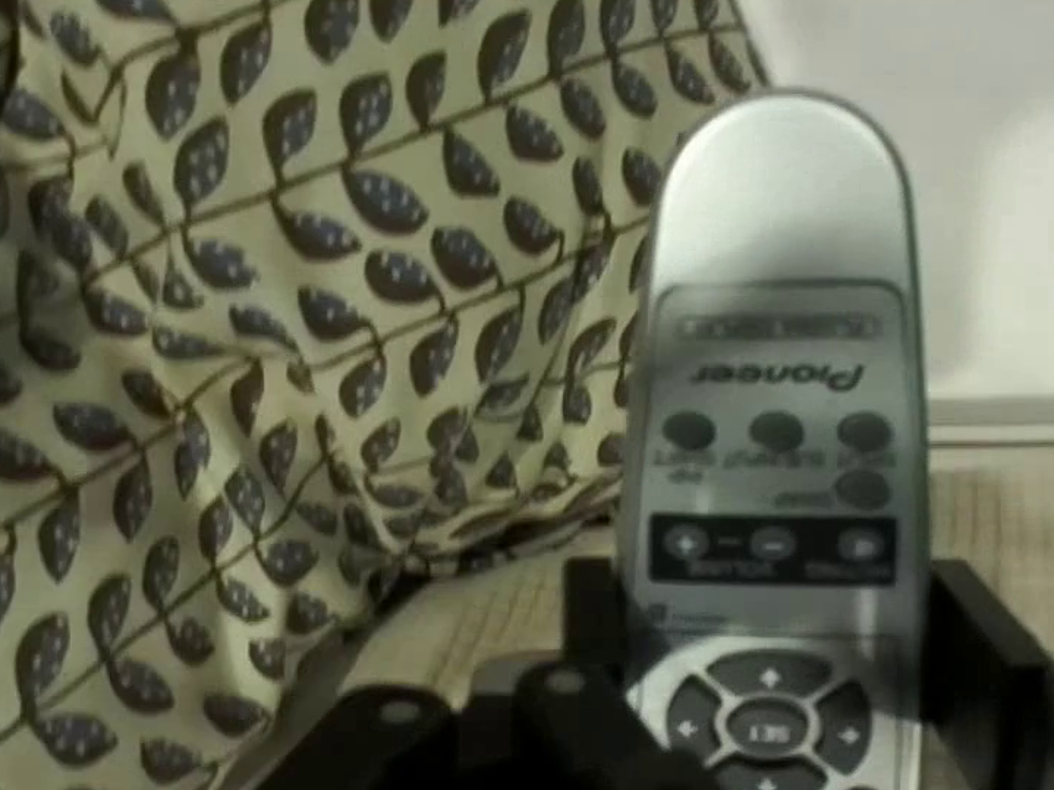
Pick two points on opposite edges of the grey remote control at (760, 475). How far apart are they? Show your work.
True size ≈ 4.2 cm
Endpoints: (624, 470), (927, 482)
Size in pixels = √((927 - 624)² + (482 - 470)²) = 303 px
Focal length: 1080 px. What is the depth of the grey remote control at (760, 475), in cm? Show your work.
Depth = focal length × true size / size in pixels = 1080 × 4.2 / 303 = 15.0 cm
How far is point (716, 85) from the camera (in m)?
0.321
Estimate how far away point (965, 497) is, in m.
0.340
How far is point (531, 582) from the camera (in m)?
0.337
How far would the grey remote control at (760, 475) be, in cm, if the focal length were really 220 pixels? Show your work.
Depth = focal length × true size / size in pixels = 220 × 4.2 / 303 = 3.0 cm
